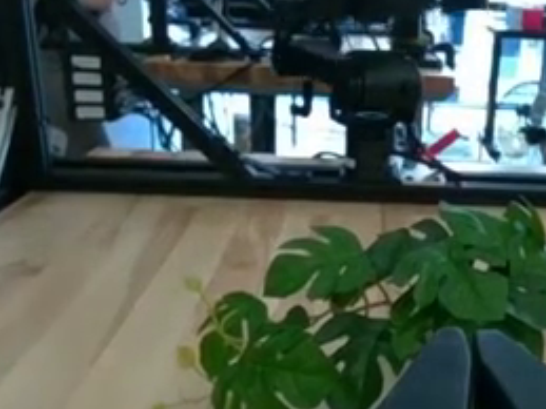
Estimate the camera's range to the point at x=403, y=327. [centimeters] 29.0 centimeters.
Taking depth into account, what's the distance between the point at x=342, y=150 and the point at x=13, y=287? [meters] 0.376 meters.
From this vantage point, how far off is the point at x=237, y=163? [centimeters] 77.4 centimeters.
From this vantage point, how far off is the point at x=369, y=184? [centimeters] 75.2 centimeters.
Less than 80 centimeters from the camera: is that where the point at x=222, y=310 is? Yes.
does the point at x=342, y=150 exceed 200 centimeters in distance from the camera No.
